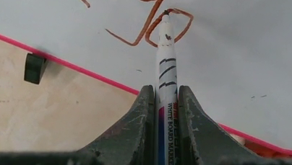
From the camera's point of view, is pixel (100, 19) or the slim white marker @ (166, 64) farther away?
I'd go with pixel (100, 19).
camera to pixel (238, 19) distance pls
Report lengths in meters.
Its depth is about 0.175 meters.
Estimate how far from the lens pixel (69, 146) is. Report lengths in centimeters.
Estimated at 31.8 centimeters.
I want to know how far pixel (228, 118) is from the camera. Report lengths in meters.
The camera is 0.260 meters from pixel (228, 118).
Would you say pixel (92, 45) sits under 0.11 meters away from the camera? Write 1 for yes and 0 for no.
0
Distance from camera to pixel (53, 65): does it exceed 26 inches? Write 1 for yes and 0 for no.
0
